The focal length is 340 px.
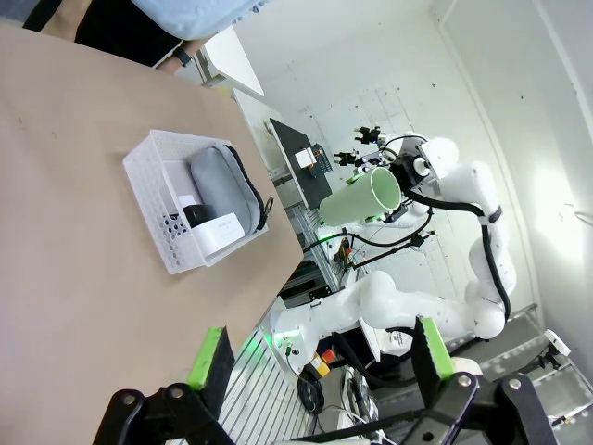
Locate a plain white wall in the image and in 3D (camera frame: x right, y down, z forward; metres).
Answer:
[372,56], at (0.784, -1.777, 3.119)

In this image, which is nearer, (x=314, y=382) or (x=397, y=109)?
(x=314, y=382)

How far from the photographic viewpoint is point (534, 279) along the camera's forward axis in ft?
9.970

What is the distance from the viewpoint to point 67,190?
1.123 ft

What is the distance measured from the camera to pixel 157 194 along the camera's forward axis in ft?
1.480

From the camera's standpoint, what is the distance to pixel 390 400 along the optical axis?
7.357ft

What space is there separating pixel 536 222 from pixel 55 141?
3593 mm

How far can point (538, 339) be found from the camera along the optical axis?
8.694ft

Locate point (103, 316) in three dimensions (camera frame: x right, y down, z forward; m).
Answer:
(-0.222, 0.102, 0.334)

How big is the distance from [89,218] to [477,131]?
3.525 meters

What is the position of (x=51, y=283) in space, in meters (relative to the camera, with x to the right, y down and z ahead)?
(-0.256, 0.058, 0.282)

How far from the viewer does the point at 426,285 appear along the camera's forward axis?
3394 millimetres

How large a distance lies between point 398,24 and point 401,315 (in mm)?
3298

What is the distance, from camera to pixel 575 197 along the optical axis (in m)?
2.005

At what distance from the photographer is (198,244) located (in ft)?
1.483

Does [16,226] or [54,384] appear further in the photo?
[16,226]

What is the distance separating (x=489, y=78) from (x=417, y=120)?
88.1 cm

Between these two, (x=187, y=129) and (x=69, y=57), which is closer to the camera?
(x=69, y=57)
